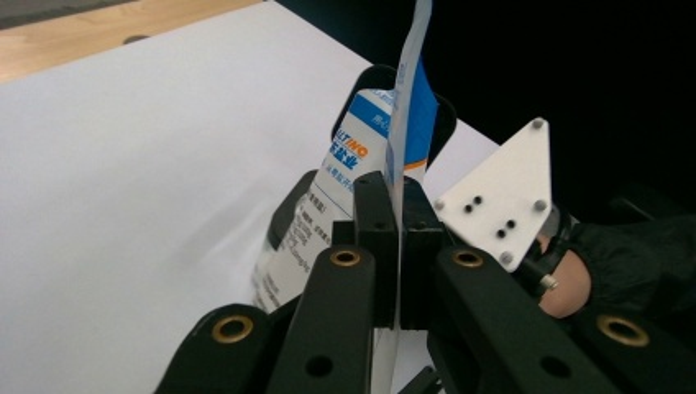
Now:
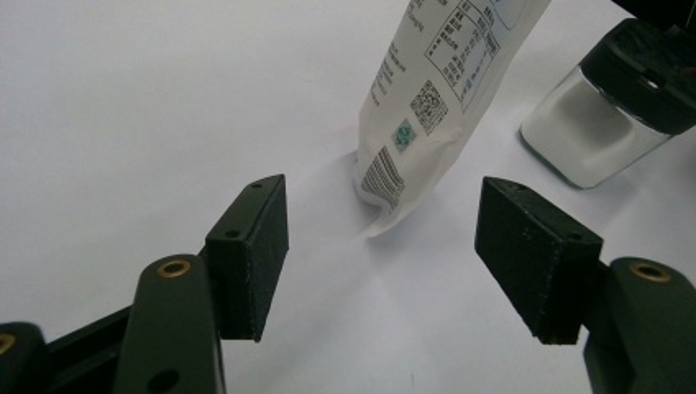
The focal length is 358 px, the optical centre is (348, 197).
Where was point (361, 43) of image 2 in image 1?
[57, 217]
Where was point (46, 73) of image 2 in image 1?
out of view
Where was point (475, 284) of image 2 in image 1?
out of view
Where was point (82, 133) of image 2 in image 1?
out of view
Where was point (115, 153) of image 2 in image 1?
out of view
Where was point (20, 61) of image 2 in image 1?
out of view
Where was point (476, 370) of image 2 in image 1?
out of view
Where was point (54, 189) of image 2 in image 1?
out of view
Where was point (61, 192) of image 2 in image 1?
out of view
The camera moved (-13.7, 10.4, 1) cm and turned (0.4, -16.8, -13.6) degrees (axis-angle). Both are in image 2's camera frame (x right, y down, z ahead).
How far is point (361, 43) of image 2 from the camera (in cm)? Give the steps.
Same point in image 1: (57, 217)
Lens distortion: small
With the camera's turn undone = (57, 217) rotated by (-0.4, 16.8, 13.6) degrees = (203, 169)
Disparity in x = 203 - 361 = -158 px
Pixels from centre = 203 - 348 = -145 px
Depth = (focal length · move right - pixels from centre · move ahead) / disparity = (358 · (-13.7) - (-145) · 1) / (-158) = (-4904.6 - (-145)) / (-158) = -4759.6 / (-158) = 30.1 cm
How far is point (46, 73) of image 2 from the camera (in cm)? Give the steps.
Same point in image 1: out of view, so can't triangulate
Depth by eye ≈ 19.7 cm
